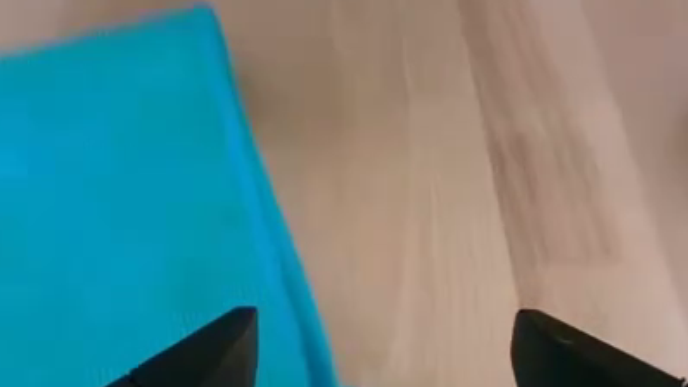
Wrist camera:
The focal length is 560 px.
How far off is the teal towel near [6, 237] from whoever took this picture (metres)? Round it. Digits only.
0.16
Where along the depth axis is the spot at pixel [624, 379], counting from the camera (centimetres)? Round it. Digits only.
7
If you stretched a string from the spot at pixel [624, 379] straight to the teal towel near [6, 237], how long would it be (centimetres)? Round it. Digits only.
16
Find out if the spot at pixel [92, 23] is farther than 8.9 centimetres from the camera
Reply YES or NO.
YES
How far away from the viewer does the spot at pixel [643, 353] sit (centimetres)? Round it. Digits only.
16
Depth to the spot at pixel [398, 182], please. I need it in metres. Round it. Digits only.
0.18
